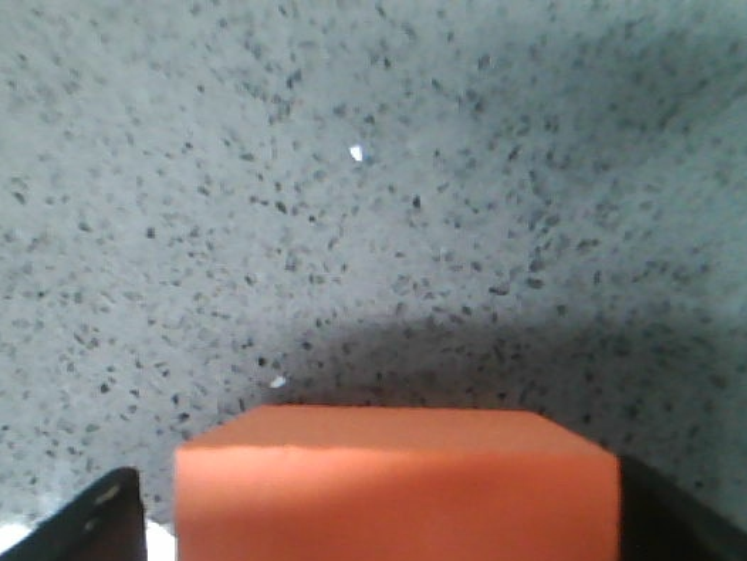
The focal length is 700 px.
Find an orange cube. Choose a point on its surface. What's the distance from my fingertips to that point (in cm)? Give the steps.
Where the fingertips would meet: at (388, 516), depth ≈ 11.7 cm
Orange cube: at (364, 543), depth ≈ 9.3 cm
Forward = object depth − fingertip depth = 9.3 − 11.7 = -2.4 cm
Right of the fingertips ≈ -0.4 cm
Down from the fingertips ≈ -0.3 cm
Total distance = √(forward² + right² + down²) = √((-2.4)² + (-0.4)² + (-0.3)²) = 2.5 cm
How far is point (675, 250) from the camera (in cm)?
15.4
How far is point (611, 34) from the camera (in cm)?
15.7
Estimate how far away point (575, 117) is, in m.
0.156
